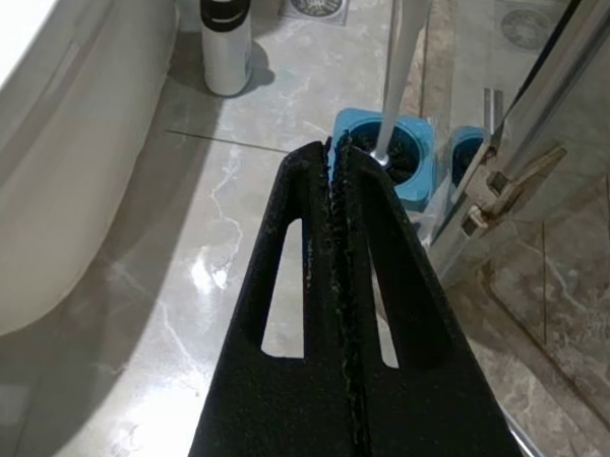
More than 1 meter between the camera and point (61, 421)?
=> No
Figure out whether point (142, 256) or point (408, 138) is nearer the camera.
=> Point (408, 138), I think.
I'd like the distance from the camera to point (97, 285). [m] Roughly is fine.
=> Depth: 0.75 meters.
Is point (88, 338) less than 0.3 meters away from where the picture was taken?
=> No
